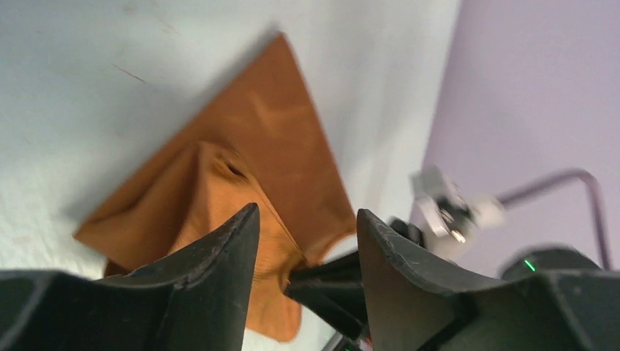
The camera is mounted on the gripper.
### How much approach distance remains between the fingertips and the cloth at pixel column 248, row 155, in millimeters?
58 millimeters

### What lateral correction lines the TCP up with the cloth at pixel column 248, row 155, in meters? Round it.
0.04 meters left

